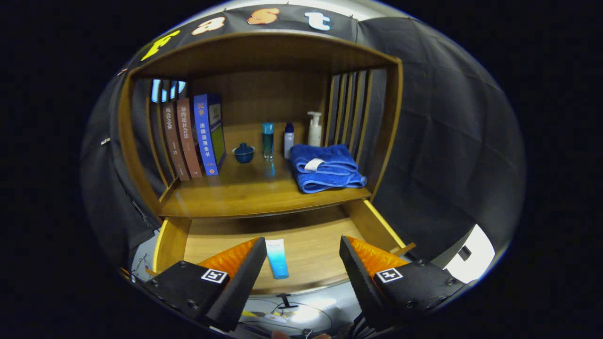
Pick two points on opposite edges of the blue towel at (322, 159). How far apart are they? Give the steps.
Actual size ≈ 16.3 cm
Edges: (290, 159), (353, 160)
Apparent size = sqrt((353 - 290)^2 + (160 - 159)^2) = 63 px
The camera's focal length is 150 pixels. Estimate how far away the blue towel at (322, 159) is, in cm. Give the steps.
Depth = focal length * actual size / apparent size = 150 * 16.3 / 63 = 38.8 cm
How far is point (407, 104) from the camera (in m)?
0.592
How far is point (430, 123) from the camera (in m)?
0.507
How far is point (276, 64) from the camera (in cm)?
34.7
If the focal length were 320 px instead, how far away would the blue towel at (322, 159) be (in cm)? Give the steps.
Depth = focal length * actual size / apparent size = 320 * 16.3 / 63 = 82.8 cm
